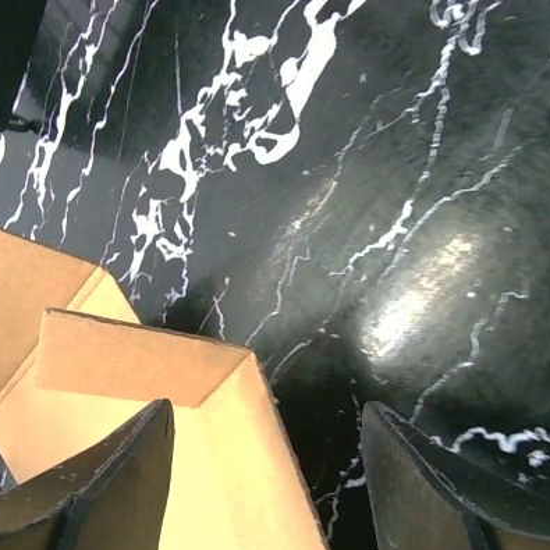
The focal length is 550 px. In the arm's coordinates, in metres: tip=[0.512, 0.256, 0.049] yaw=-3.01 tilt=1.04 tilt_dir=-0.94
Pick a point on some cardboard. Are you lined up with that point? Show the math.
Cardboard: at (9, 333)
Spot straight below the gripper: (340, 398)
Error right in the picture ≈ -0.157 m
Error up in the picture ≈ 0.023 m
Picture right, in the arm's axes = (cos(yaw), sin(yaw)) = (cos(-3.01), sin(-3.01)) = (-0.991, -0.131)
Picture up, in the arm's axes = (-sin(yaw), cos(yaw)) = (0.131, -0.991)
Move = error right × picture right + error up × picture up = -0.157 × (-0.991, -0.131) + 0.023 × (0.131, -0.991) = (0.159, -0.002) m
New position = tip + move = (0.512, 0.256) + (0.159, -0.002) = (0.671, 0.254) m
Distance to move = √(0.159² + (-0.002)²) = 0.159 m
Lined up (within 0.02 m)? 0.159 ≥ 0.02, so no
